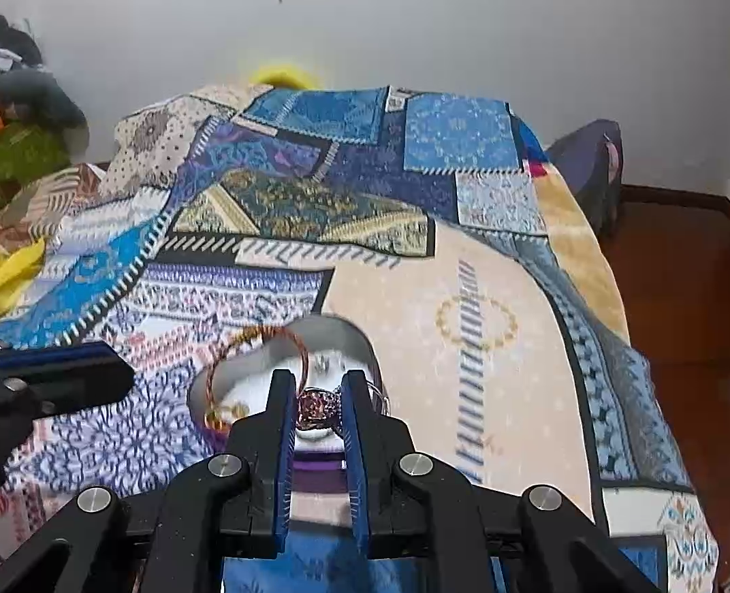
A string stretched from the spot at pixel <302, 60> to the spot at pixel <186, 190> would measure 103.7 cm.
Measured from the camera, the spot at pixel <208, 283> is 31.9 cm away.
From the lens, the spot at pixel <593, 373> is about 22.8 cm away.
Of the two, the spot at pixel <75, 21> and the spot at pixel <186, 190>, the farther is the spot at pixel <75, 21>.
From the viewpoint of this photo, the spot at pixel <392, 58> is 126.4 cm away.
